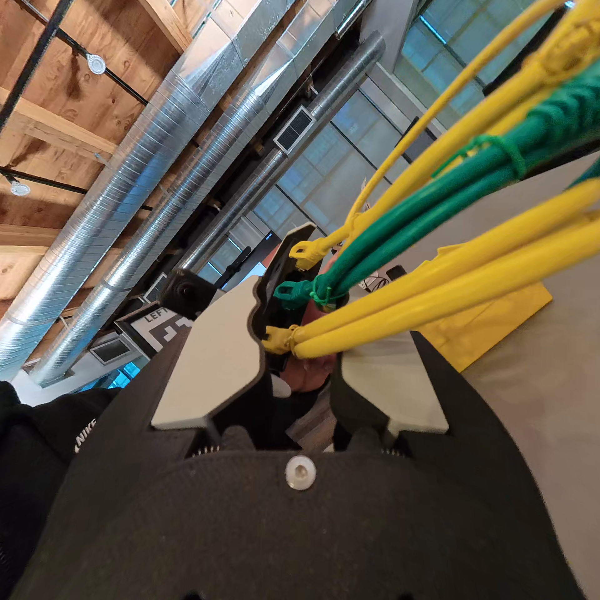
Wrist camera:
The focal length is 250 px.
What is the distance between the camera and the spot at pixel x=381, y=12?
~3.494 metres
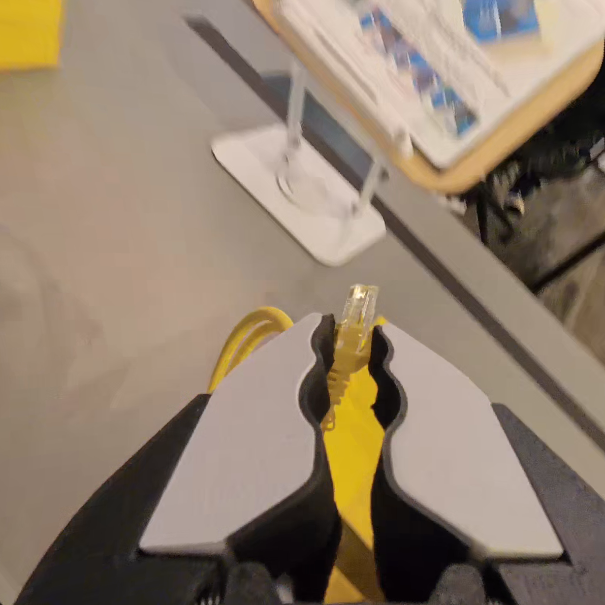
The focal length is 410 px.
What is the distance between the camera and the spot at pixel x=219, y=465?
~0.075 metres
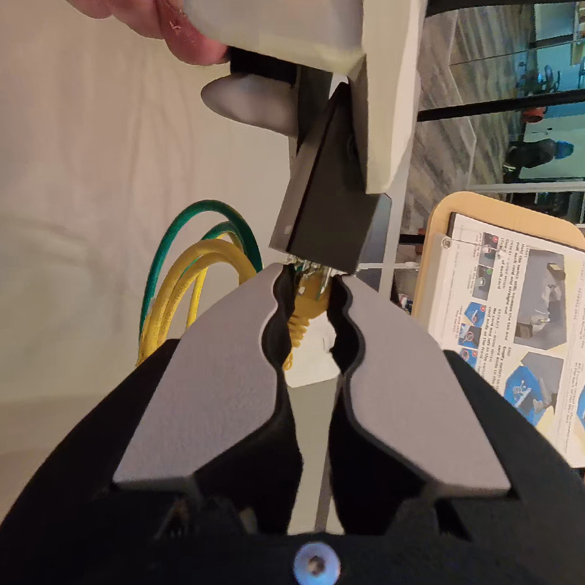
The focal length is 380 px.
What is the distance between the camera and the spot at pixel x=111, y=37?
~0.290 metres
